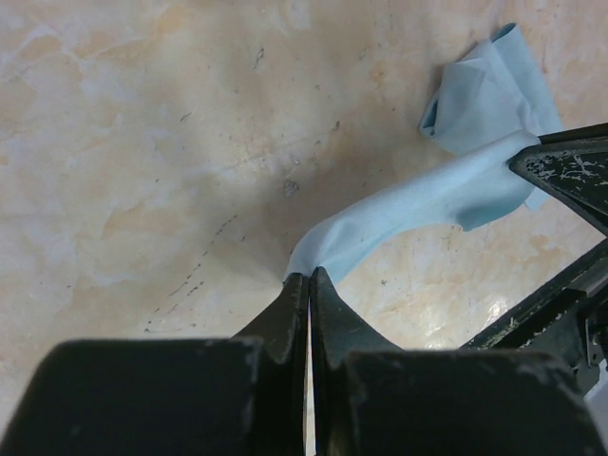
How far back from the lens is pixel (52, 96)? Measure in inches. It's about 5.5 inches away.
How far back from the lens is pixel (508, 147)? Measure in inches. It's about 6.4 inches away.
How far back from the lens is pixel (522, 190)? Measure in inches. It's about 7.1 inches away.
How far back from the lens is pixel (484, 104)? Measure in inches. It's about 8.9 inches away.
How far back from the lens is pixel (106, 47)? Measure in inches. It's about 5.8 inches away.
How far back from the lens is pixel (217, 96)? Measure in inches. It's about 6.7 inches away.
